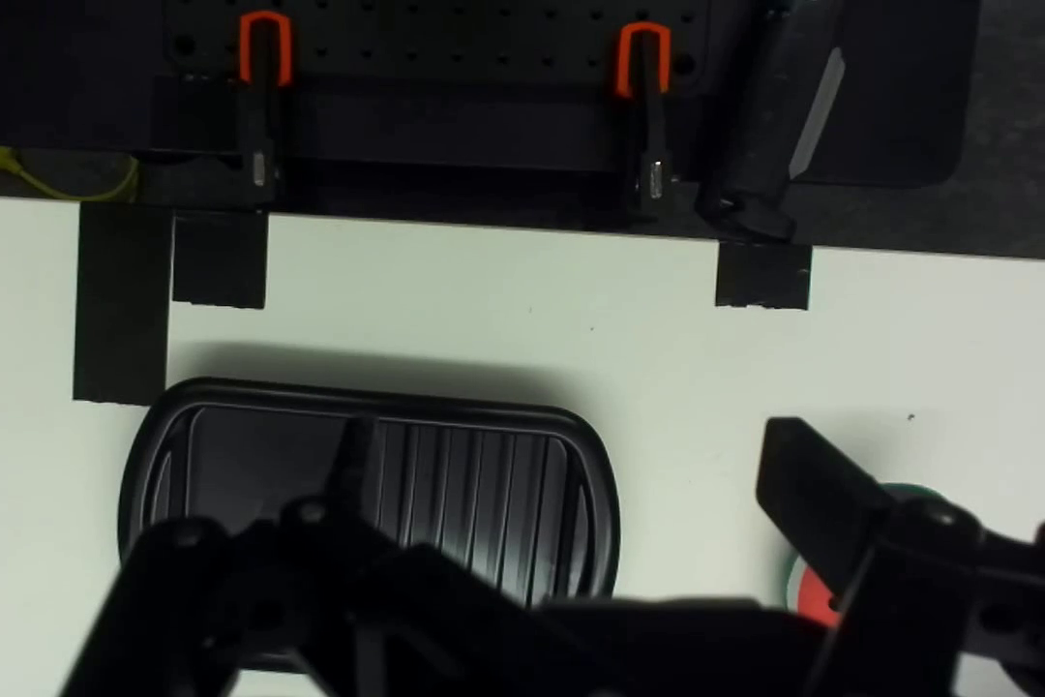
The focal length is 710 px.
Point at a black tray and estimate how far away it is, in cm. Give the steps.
Location: (488, 485)
Endpoints: (128, 460), (617, 515)
Apparent size = sqrt((617 - 128)^2 + (515 - 460)^2) = 492 px
Real size: about 25.2 cm
Distance from the camera = focal length * real size / apparent size = 710 * 25.2 / 492 = 36.4 cm
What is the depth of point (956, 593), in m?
0.09
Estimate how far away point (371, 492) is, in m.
0.38
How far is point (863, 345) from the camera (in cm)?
38.4
